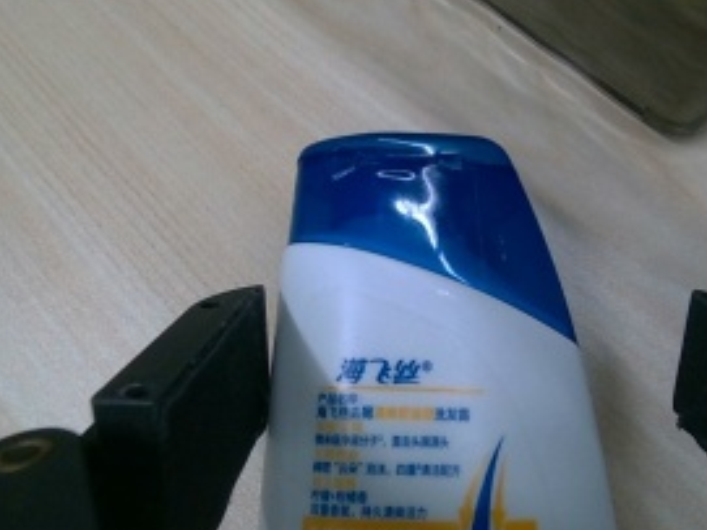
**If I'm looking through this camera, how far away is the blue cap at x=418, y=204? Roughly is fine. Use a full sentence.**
The blue cap at x=418, y=204 appears at a camera distance of 0.09 metres.

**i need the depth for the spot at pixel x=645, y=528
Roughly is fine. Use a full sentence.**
The distance between the camera and the spot at pixel x=645, y=528 comes out to 0.10 metres.

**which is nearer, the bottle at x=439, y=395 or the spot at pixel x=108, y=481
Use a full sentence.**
When the bottle at x=439, y=395 and the spot at pixel x=108, y=481 are compared by distance to the camera, the closer is the spot at pixel x=108, y=481.

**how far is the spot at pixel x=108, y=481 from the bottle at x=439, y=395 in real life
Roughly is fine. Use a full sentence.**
Going straight from the bottle at x=439, y=395 to the spot at pixel x=108, y=481 covers 0.04 metres.

